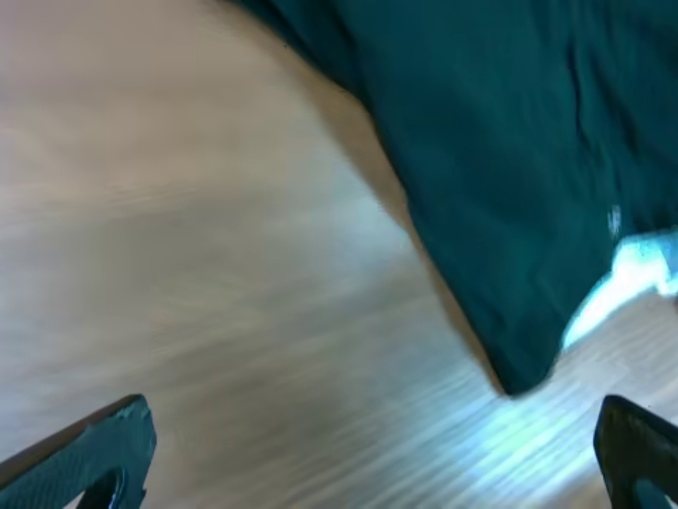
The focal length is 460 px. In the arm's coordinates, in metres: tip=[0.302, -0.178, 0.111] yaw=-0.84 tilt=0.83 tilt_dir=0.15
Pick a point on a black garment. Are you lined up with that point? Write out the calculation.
Black garment: pixel (582, 118)
Going straight down, the gripper lands at: (228, 380)
Offset right in the picture ≈ 0.266 m
Offset up in the picture ≈ 0.201 m
Picture right, in the arm's axes = (cos(yaw), sin(yaw)) = (cos(-0.84), sin(-0.84)) = (0.667, -0.745)
Picture up, in the arm's axes = (-sin(yaw), cos(yaw)) = (0.745, 0.667)
Move = offset right · picture right + offset up · picture up = 0.266 · (0.667, -0.745) + 0.201 · (0.745, 0.667) = (0.327, -0.064) m
Target = tip + move = (0.302, -0.178) + (0.327, -0.064) = (0.629, -0.242) m
Distance to move = √(0.327² + (-0.064)²) = 0.333 m
Lined up (within 0.02 m)? 0.333 ≥ 0.02, so no
